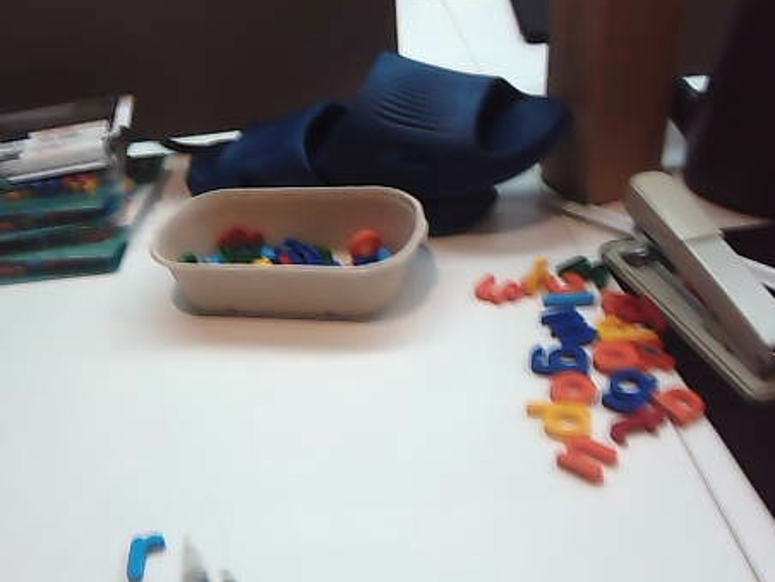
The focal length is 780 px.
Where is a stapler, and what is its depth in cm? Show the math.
Position in the image: (703, 280)
Opposite edges: (672, 326), (746, 267)
Apparent size = sqrt((746 - 672)^2 + (326 - 267)^2) = 95 px
Actual size ≈ 5.1 cm
Depth = focal length * actual size / apparent size = 780 * 5.1 / 95 = 41.9 cm
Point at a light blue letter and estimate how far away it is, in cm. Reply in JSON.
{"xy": [141, 555], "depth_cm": 37.7}
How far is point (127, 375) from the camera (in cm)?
50.5
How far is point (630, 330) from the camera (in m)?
0.467
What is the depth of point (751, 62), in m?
0.534
